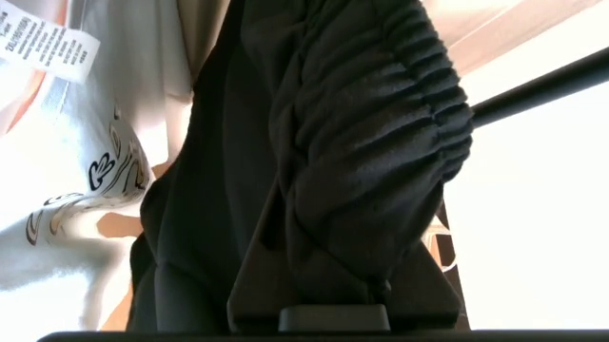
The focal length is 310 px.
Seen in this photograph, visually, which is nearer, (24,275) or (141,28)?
(24,275)

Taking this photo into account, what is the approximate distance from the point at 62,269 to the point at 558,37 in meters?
0.804

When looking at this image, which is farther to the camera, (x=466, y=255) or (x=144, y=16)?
(x=466, y=255)

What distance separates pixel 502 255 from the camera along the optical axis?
1.203 meters

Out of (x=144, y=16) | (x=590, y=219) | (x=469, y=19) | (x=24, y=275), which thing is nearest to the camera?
(x=24, y=275)

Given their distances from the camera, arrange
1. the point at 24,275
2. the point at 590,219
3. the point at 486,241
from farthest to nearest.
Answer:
the point at 486,241 > the point at 590,219 > the point at 24,275

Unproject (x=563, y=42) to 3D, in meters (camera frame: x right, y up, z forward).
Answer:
(0.479, 0.235, 0.571)

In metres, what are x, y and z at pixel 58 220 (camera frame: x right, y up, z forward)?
(-0.234, -0.049, 0.299)

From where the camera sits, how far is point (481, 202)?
4.136 ft

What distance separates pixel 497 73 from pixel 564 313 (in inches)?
35.80

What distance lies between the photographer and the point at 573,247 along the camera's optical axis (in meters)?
1.004

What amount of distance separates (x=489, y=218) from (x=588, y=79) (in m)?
1.217

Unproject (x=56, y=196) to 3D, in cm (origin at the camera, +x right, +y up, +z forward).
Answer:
(-19.2, -2.0, 24.2)

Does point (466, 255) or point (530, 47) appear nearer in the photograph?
point (530, 47)

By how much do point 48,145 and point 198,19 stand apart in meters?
0.268

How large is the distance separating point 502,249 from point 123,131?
134.6 cm

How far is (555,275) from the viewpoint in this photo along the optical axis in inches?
41.51

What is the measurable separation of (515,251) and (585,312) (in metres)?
0.249

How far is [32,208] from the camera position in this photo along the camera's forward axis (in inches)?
8.80

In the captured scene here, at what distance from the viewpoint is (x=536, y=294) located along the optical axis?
1112 mm

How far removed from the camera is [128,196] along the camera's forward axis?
0.407m

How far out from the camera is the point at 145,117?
0.454m

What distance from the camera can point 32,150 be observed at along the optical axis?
0.187 meters
